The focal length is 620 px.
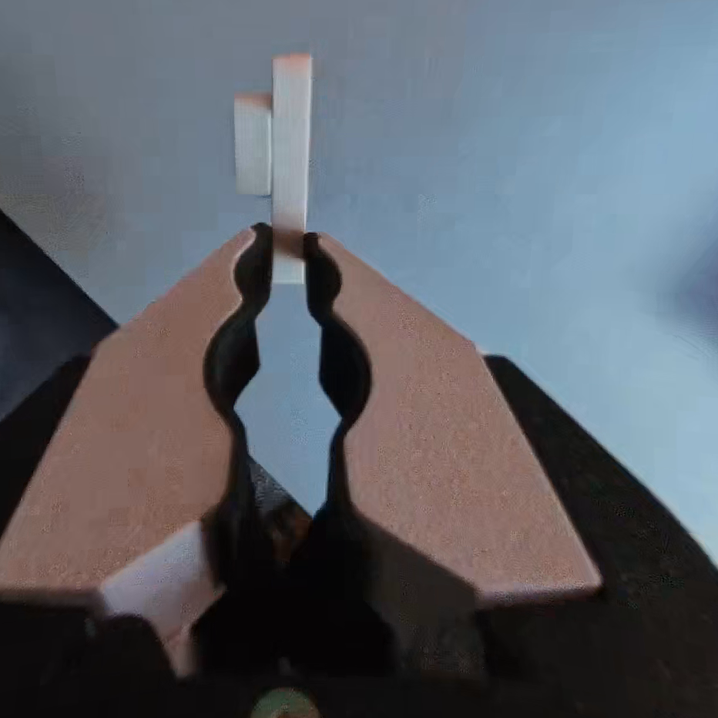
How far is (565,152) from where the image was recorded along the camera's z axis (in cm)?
22.2

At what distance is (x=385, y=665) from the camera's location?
0.228 m

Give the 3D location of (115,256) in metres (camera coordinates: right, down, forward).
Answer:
(-0.072, -0.031, 0.170)

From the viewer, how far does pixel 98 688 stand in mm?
53

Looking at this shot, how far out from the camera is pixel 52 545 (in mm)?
67

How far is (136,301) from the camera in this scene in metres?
0.177

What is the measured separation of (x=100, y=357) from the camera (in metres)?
0.091

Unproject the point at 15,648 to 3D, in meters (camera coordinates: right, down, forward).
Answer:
(-0.033, 0.027, 0.058)

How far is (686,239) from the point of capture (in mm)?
257

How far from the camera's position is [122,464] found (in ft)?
0.251

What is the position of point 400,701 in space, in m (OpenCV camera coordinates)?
(0.003, 0.028, 0.055)

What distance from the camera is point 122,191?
6.52 inches
